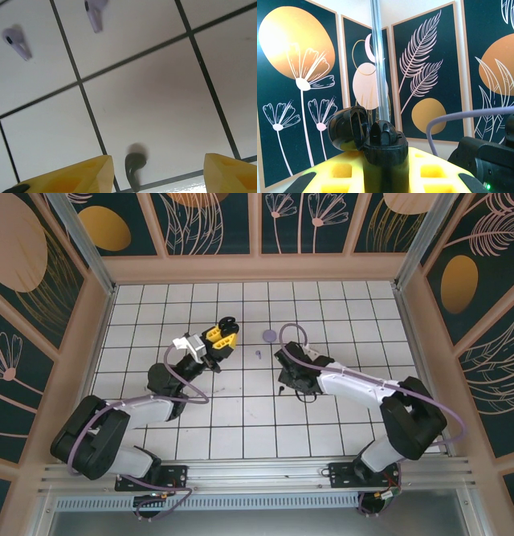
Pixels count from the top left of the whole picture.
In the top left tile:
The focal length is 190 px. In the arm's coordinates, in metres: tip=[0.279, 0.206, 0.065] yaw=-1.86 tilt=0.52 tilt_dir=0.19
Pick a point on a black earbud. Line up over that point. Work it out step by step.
Black earbud: at (135, 166)
Where the gripper would land: (176, 137)
Gap right in the image ≈ -0.032 m
Gap up in the image ≈ -0.022 m
Image right, in the arm's axes = (cos(yaw), sin(yaw)) = (cos(-1.86), sin(-1.86)) = (-0.285, -0.958)
Image up, in the arm's axes = (-sin(yaw), cos(yaw)) = (0.958, -0.285)
Move = gap right · image right + gap up · image up = -0.032 · (-0.285, -0.958) + (-0.022) · (0.958, -0.285) = (-0.012, 0.037) m
New position = tip + move = (0.279, 0.206) + (-0.012, 0.037) = (0.267, 0.243) m
Length of the move = √((-0.012)² + 0.037²) = 0.039 m
Lined up before moving (within 0.02 m)? 0.039 ≥ 0.02, so no
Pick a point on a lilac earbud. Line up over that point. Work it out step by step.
Lilac earbud: at (94, 7)
Where the gripper would land: (176, 137)
Gap right in the image ≈ -0.061 m
Gap up in the image ≈ 0.103 m
Image right, in the arm's axes = (cos(yaw), sin(yaw)) = (cos(-1.86), sin(-1.86)) = (-0.285, -0.958)
Image up, in the arm's axes = (-sin(yaw), cos(yaw)) = (0.958, -0.285)
Move = gap right · image right + gap up · image up = -0.061 · (-0.285, -0.958) + 0.103 · (0.958, -0.285) = (0.116, 0.029) m
New position = tip + move = (0.279, 0.206) + (0.116, 0.029) = (0.395, 0.235) m
Length of the move = √(0.116² + 0.029²) = 0.120 m
Lined up before moving (within 0.02 m)? 0.120 ≥ 0.02, so no
